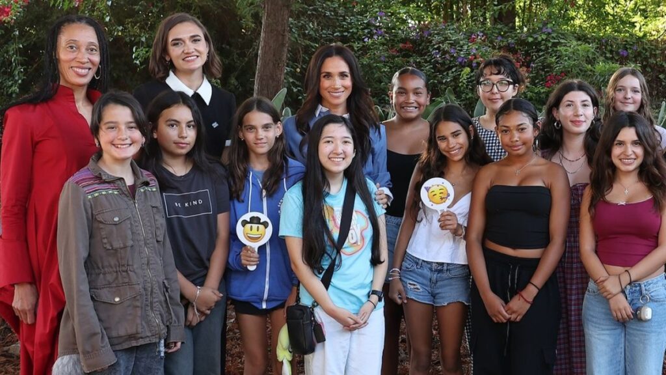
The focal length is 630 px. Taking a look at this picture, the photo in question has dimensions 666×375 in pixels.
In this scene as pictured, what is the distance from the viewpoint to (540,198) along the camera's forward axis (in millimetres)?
3160

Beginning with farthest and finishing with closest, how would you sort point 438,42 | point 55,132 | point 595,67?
point 438,42
point 595,67
point 55,132

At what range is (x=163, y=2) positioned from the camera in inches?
336

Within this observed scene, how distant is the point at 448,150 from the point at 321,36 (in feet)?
22.6

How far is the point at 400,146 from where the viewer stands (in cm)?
392

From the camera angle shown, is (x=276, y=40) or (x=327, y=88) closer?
(x=327, y=88)

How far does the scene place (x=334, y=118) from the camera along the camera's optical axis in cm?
322

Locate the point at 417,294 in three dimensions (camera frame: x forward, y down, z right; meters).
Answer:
(3.40, 0.57, 0.45)

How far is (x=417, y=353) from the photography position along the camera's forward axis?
3447 mm

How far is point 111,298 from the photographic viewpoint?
264 centimetres

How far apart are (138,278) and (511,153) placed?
1964 mm

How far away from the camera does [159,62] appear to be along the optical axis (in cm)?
348

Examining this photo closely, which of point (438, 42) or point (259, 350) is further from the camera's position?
point (438, 42)

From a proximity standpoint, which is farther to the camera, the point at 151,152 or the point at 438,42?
the point at 438,42

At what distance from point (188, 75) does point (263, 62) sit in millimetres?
2139

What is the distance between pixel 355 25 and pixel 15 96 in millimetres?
5069

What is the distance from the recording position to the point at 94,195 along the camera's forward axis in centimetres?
265

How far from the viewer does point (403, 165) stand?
3.87 metres

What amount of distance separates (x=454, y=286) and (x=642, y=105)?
5.67 ft

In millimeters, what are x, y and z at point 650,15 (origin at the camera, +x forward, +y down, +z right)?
(11039, -2983, 5530)

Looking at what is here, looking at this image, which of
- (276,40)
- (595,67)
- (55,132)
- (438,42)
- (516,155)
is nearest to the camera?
(55,132)

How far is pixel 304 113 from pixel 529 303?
158 cm

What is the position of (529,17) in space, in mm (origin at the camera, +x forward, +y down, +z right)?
(11195, -3002, 3461)
